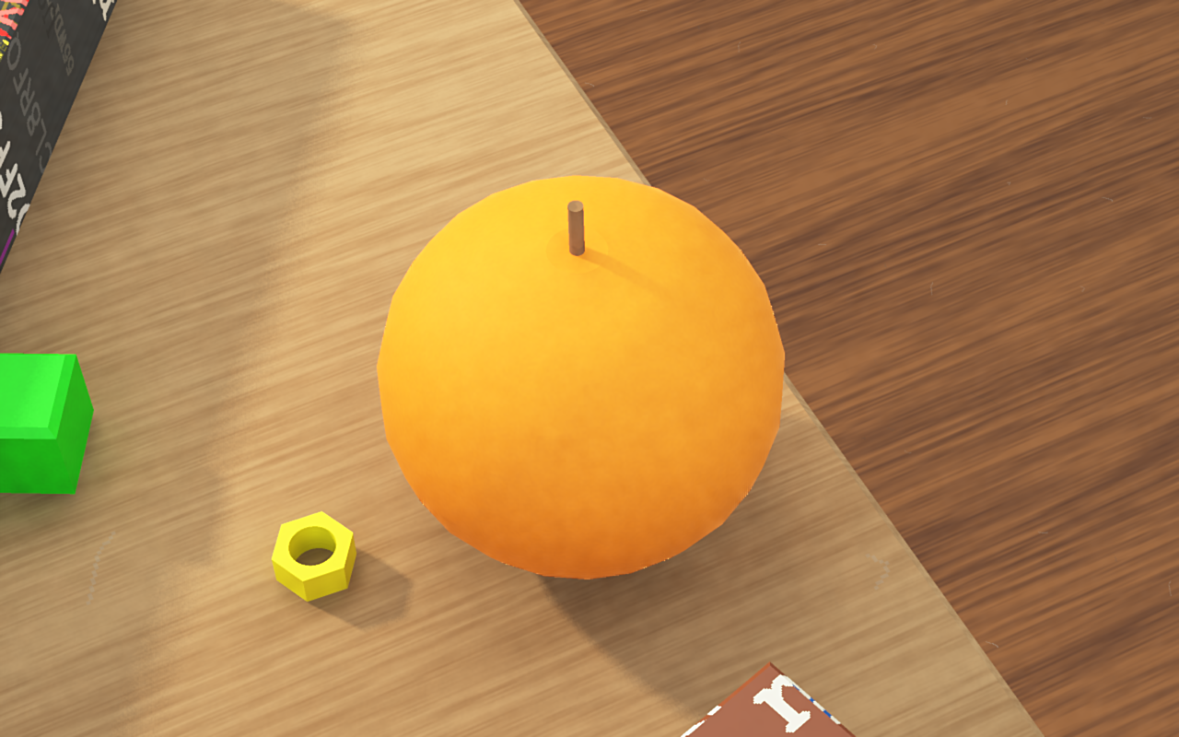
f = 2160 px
The depth at the nut at column 309, row 539 is 38 centimeters.
In this image, the depth of the surface at column 524, row 213 is roughly 35 centimeters.
The distance from the camera to the surface at column 767, row 312 is 36 centimeters.
Of the surface at column 1102, row 40 and the surface at column 521, row 510, the one nearer the lens is the surface at column 521, row 510.
The estimated depth of the surface at column 487, row 255 from the camera is 35 centimeters.
In this image, the depth of the surface at column 3, row 404 is roughly 38 centimeters.
Judging by eye, the surface at column 607, row 474 is 34 centimeters from the camera.
